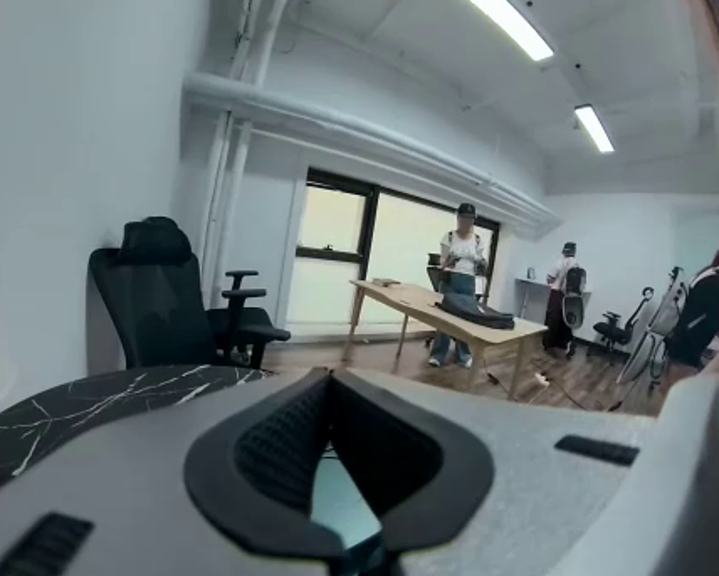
From the camera, how far is the spot at pixel (531, 293)?
Answer:
14.6 ft.
the depth at the spot at pixel (397, 133)?
Answer:
6.7 ft.
Nearer to camera: the spot at pixel (247, 219), or the table near (113, 400)?
Answer:
The table near (113, 400).
From this vantage point, how far off is the spot at pixel (538, 249)?
Answer:
14.6 ft.
what depth is the spot at pixel (269, 303) at
Answer:
7.9 ft.
I'd like the distance from the camera to the spot at pixel (237, 319).
Answer:
4.5 ft.
